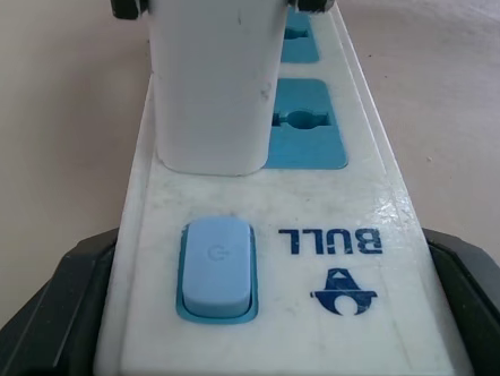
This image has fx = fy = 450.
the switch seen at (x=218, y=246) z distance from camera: 77 mm
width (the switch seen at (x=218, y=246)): 11 mm
